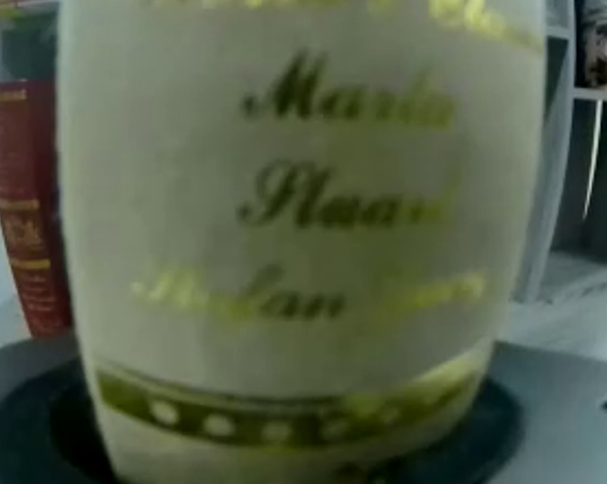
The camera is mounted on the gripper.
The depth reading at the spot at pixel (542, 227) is 380 millimetres.
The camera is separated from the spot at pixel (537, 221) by 387 millimetres.
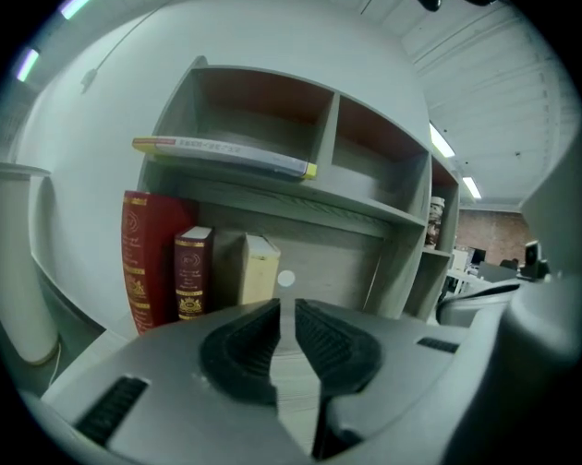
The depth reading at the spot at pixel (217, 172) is 215 millimetres.
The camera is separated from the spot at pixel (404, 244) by 329 millimetres.
